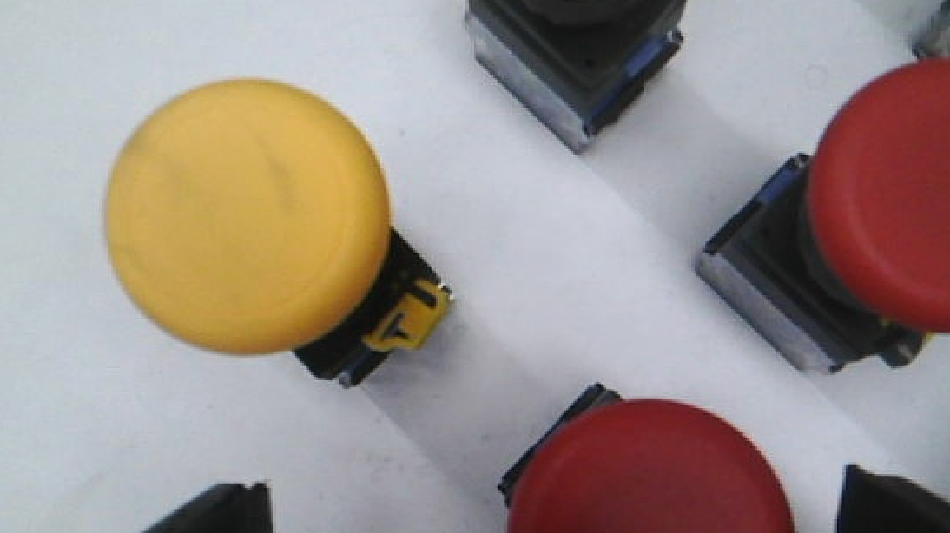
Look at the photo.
What's the grasp width for the yellow button located at 247,200? (in centimeters) Digits only.
Answer: 3.7
Say the depth of the yellow button located at 247,200. (in centimeters) Digits only.
Answer: 11.5
please estimate depth for the red button located at 652,526
(in centimeters) Digits only.
Answer: 11.0
